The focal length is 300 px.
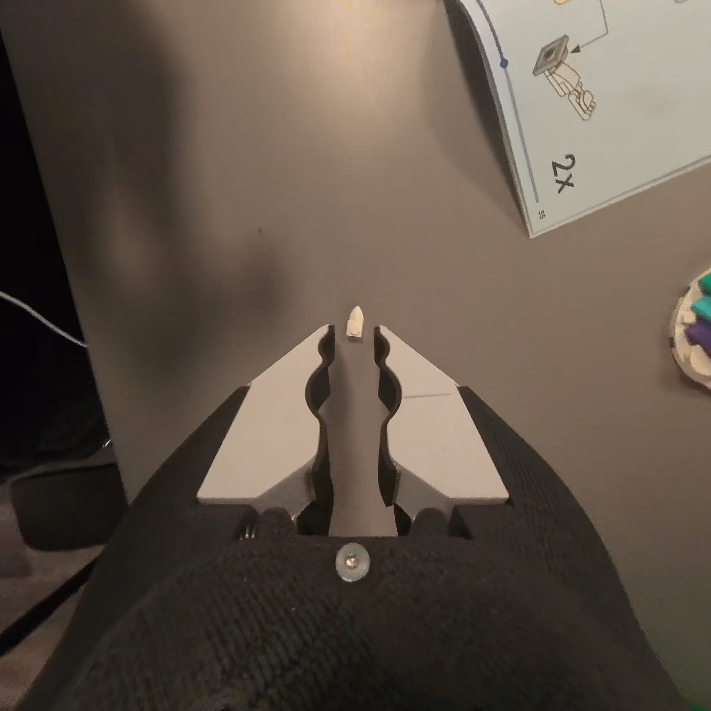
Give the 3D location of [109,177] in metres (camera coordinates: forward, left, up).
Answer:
(0.167, 0.137, 0.099)

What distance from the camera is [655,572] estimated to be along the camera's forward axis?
15.6 cm

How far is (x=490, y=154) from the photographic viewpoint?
0.144m

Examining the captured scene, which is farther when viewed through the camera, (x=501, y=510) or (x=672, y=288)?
(x=672, y=288)

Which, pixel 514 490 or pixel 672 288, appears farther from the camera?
pixel 672 288

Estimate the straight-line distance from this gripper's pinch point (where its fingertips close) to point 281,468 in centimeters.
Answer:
9.4

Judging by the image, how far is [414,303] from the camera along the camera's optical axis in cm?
15.6

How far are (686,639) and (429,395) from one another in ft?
0.710

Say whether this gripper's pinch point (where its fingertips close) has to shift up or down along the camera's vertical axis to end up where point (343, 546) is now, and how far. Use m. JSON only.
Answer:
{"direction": "down", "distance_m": 0.047}

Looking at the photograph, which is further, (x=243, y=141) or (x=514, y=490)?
(x=243, y=141)

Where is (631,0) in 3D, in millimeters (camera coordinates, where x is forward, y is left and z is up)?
(117, -108, 139)

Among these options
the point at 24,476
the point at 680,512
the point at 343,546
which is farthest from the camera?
the point at 24,476

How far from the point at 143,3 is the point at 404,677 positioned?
0.277 m

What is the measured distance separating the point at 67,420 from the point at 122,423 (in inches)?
5.77

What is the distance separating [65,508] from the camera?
1.148 ft

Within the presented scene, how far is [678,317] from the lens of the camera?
0.139 meters

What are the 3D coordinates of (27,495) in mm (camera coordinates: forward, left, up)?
(362, 398, -170)

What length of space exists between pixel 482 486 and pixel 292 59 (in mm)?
204

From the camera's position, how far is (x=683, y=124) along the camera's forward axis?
0.423ft

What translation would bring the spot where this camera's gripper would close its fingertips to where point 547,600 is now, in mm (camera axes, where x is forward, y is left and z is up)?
(-107, -30, -51)

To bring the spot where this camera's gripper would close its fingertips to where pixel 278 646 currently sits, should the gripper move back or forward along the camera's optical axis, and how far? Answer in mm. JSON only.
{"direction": "back", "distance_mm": 112}

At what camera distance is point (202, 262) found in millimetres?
166

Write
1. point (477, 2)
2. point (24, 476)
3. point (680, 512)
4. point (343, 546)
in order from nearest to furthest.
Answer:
point (343, 546)
point (477, 2)
point (680, 512)
point (24, 476)

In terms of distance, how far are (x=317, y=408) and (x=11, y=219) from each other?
9.04 inches

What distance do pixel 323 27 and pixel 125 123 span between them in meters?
0.116

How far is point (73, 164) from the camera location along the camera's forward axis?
168 millimetres

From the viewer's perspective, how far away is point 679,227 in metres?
0.138
